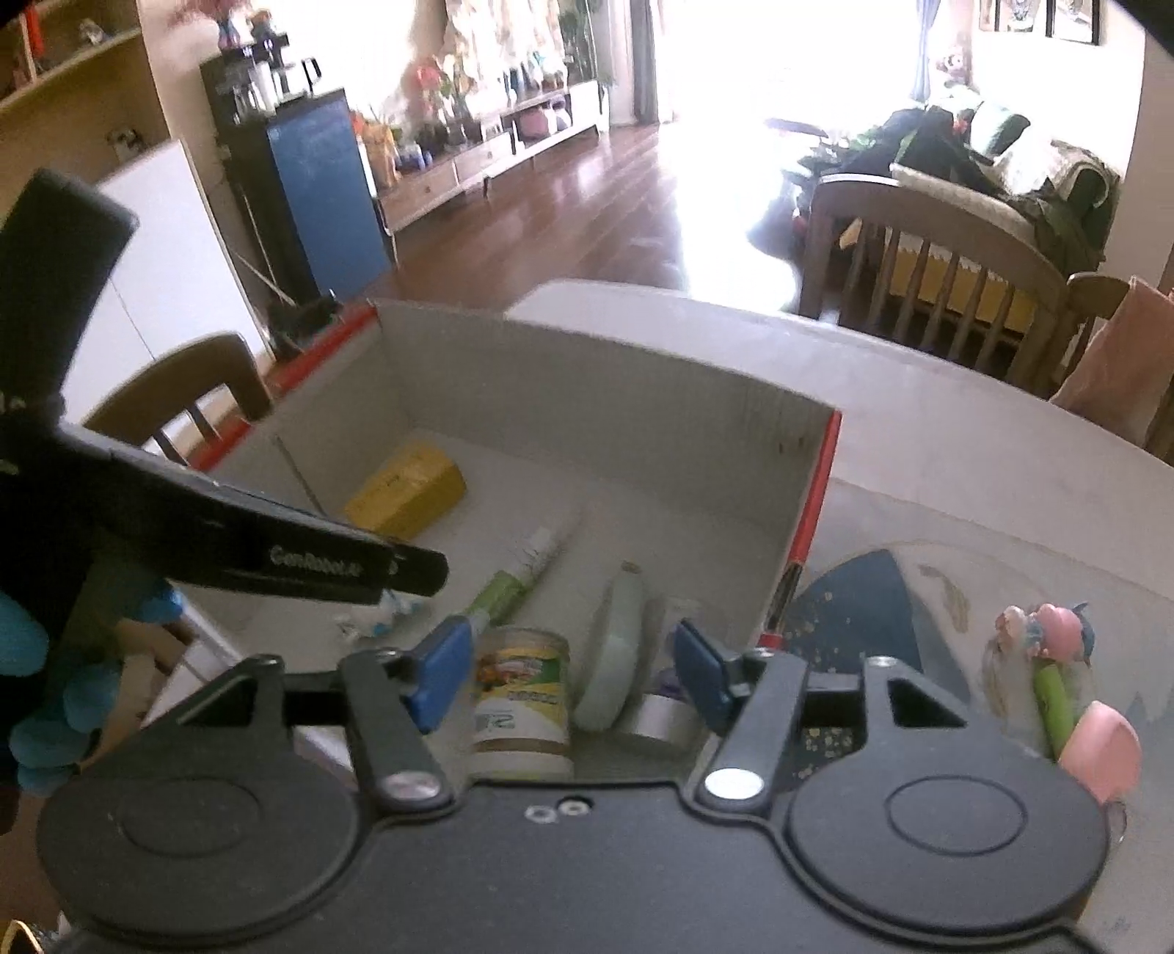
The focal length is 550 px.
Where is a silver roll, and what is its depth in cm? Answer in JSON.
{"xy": [661, 723], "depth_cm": 21.8}
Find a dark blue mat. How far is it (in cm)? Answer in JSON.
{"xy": [859, 624], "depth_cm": 27.1}
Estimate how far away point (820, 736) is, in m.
0.235
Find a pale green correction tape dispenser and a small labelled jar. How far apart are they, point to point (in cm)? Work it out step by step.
Pale green correction tape dispenser: at (617, 661), depth ~ 23.3 cm
Small labelled jar: at (522, 705), depth ~ 21.6 cm
Offset in the image plane ~ 4.3 cm
Depth offset = 23.3 - 21.6 = 1.7 cm
Straight-line distance = sqrt(offset in the image plane**2 + depth offset**2) = sqrt(4.3**2 + 1.7**2) = 4.6 cm
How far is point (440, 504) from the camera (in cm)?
33.7
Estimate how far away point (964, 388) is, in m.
0.384
